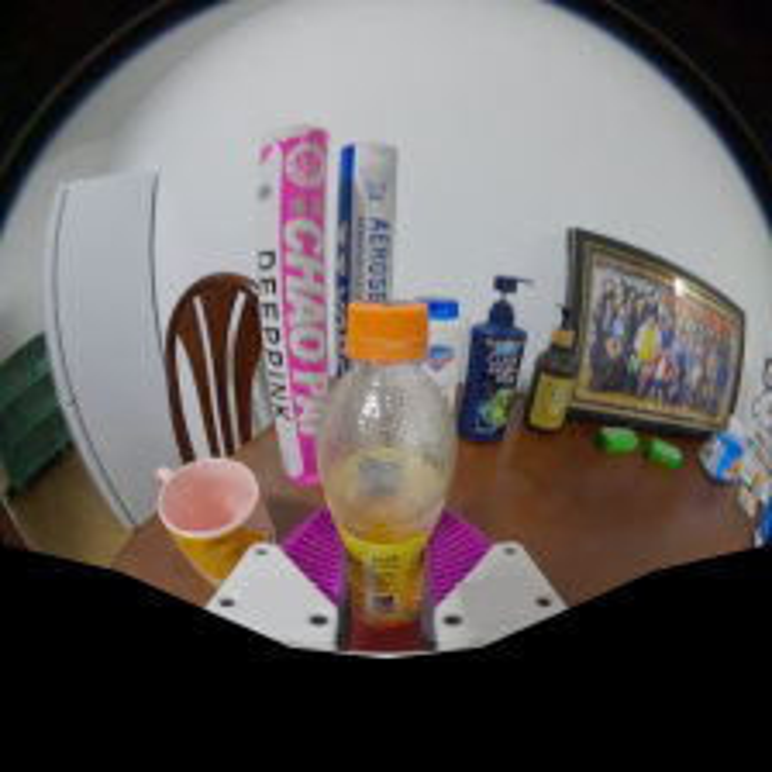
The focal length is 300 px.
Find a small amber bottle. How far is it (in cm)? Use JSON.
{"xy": [556, 377], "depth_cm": 40.9}
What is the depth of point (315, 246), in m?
0.243
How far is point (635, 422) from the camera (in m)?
0.441
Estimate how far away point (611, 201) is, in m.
0.387
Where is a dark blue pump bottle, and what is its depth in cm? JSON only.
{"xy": [504, 356], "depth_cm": 37.6}
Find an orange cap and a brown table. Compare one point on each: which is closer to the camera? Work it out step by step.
Orange cap: at (387, 332), depth ≈ 8.4 cm
Brown table: at (553, 508), depth ≈ 30.7 cm
Comparison: 8.4 < 30.7
Closer: orange cap
